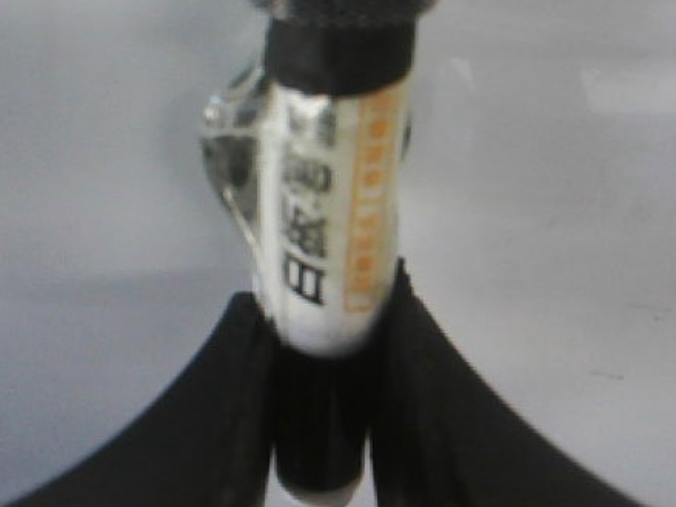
Which is closer: the surface at 595,393, the surface at 216,99?
Answer: The surface at 216,99, I think.
Looking at this photo, what's the depth of the surface at 73,5?
Answer: Close to 3.8 inches.
I'm wondering how far the surface at 595,393 is from the surface at 73,5.
Answer: ~5.4 inches
